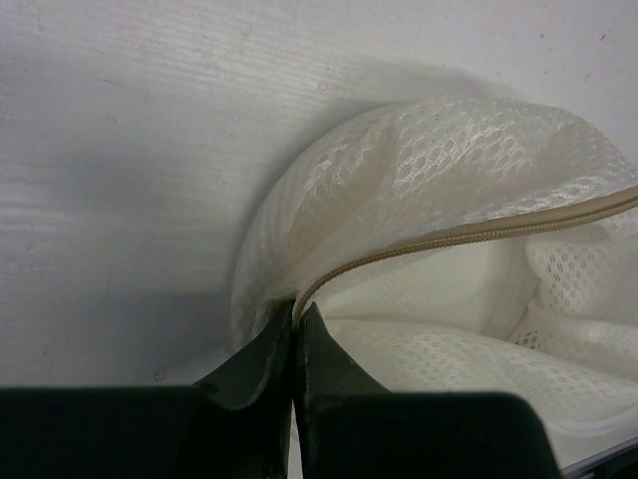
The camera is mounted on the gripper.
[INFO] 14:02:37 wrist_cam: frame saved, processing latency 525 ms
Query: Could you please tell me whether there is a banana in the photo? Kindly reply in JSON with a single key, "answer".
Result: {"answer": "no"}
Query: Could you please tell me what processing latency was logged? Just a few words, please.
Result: 525 ms
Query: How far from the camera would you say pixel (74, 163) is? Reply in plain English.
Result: Roughly 10.5 centimetres.
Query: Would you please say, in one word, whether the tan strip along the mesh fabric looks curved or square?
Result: Curved
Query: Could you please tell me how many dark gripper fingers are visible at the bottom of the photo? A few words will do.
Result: Two gripper fingers
